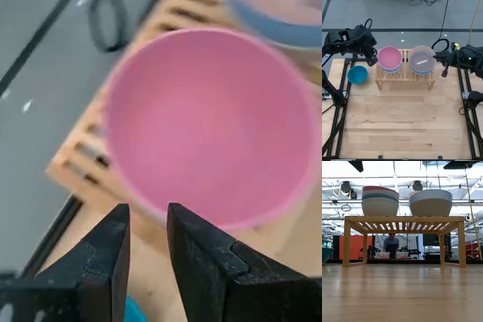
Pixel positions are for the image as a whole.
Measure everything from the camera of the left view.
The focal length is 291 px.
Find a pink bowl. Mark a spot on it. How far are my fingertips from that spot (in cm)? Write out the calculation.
Where the fingertips would meet: at (154, 214), depth ≈ 11.0 cm
Pink bowl: at (213, 125), depth ≈ 23.7 cm
Ahead = object depth − fingertip depth = 23.7 − 11.0 = 12.7 cm
Right of the fingertips ≈ 6.1 cm
Down from the fingertips ≈ -5.0 cm
Total distance = √(ahead² + right² + down²) = √(12.7² + 6.1² + (-5.0)²) = 14.9 cm
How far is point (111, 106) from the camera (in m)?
0.200
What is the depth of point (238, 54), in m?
0.221
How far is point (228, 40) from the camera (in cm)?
21.7
